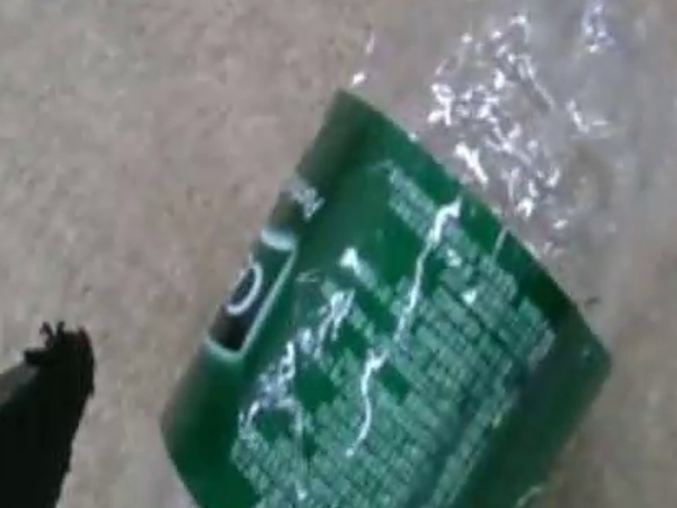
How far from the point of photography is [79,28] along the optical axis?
216 mm

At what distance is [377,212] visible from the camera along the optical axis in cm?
12.5

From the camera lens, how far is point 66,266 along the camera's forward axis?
20.6 cm

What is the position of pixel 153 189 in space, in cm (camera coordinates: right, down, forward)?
(-4.7, -1.2, 20.5)

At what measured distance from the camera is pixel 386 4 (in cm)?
20.1

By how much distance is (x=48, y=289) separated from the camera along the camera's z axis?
8.09 inches

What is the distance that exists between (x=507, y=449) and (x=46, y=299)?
13.0 centimetres

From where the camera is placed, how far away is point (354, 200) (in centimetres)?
12.7

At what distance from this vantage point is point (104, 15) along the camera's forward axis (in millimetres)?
215

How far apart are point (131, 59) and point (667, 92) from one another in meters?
0.13

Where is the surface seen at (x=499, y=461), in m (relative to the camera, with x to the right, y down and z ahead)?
(0.026, 0.025, 0.125)

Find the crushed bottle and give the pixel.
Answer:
(377,428)

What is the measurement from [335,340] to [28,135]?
126mm

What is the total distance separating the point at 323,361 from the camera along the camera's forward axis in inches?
4.85

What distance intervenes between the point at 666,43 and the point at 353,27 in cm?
7.4
